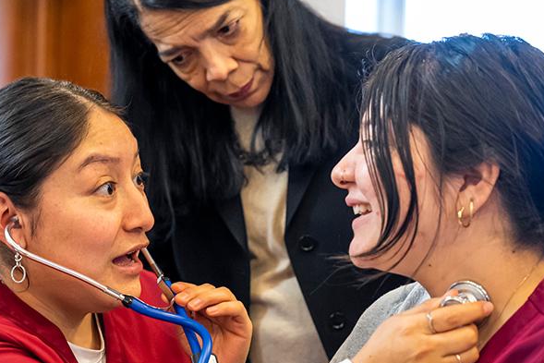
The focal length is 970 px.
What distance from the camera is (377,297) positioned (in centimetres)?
185

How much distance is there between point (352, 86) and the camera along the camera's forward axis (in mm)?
1899

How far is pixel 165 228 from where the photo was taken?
1932mm

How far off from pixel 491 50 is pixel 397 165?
20 centimetres

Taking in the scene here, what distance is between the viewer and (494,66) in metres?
1.30

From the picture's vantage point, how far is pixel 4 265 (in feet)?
4.90

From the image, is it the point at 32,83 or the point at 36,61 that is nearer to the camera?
the point at 32,83

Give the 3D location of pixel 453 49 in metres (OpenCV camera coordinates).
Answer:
(0.25, -0.18, 1.35)

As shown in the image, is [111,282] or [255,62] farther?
[255,62]

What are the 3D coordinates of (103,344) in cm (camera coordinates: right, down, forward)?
(-28, 27, 160)

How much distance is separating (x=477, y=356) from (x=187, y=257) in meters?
0.81

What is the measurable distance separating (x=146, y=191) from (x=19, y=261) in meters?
0.51

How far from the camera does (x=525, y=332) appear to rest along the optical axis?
3.90ft

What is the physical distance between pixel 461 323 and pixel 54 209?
2.03ft

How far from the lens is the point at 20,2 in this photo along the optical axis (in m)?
2.83

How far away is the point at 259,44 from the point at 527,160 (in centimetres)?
69

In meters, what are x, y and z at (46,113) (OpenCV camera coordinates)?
(-0.34, -0.10, 1.48)

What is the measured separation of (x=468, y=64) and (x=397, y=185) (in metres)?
0.19

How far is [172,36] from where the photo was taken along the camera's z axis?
69.9 inches

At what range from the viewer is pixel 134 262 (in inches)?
59.8

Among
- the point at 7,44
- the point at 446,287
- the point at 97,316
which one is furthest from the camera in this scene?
the point at 7,44

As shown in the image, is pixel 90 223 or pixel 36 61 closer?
pixel 90 223

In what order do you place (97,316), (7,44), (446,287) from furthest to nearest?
(7,44), (97,316), (446,287)
